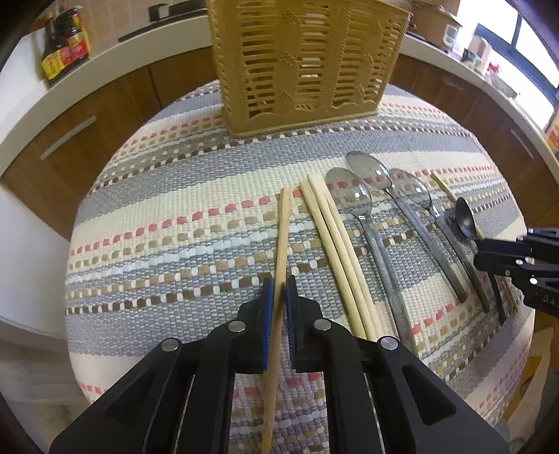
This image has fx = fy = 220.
**Give the depth of the point at 319,254 relative to the camera. Give it in centimetres.**
14.2 cm

**Measure the straight-line distance from the point at 259,416 to the point at 116,224. Give it in centimetres.**
18.4 cm

**Please give distance of the point at 319,254 from the point at 160,272. Give it in centimetres.**
11.2 cm

**What is the Euclidean distance between the point at 252,416 and the point at 151,327, in centimetres?**
8.8 cm

**I'm checking: the point at 160,272 further than 27 cm from the camera?**
no

